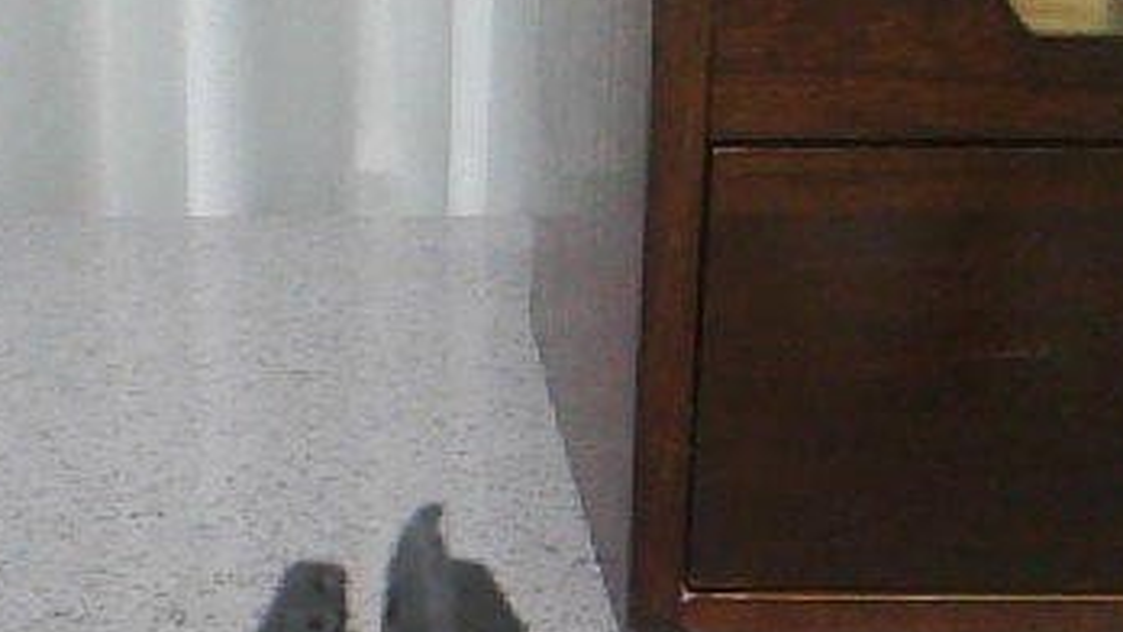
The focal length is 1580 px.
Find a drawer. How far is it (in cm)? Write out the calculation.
Position in the image: (1018, 372)
Endpoints: (1055, 593), (1058, 149)
Apparent size = √((1058 - 1055)² + (593 - 149)²) = 444 px
Physical size ≈ 9.9 cm
Depth = focal length · physical size / apparent size = 1580 · 9.9 / 444 = 35.2 cm
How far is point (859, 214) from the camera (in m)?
0.327
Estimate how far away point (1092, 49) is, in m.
0.317
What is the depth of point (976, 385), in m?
0.337
